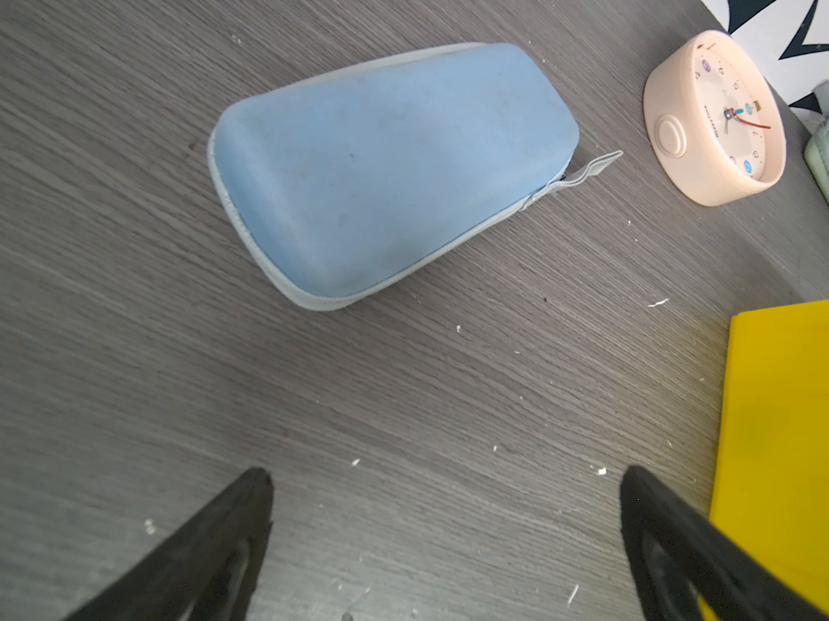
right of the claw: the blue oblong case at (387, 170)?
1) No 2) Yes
1
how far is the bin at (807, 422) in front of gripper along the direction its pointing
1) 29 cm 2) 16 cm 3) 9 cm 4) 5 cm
3
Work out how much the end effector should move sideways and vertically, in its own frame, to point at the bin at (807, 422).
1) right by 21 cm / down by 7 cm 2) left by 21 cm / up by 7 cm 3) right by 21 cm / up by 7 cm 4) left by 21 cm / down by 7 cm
1
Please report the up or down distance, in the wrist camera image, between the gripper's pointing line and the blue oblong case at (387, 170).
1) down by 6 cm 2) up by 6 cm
2
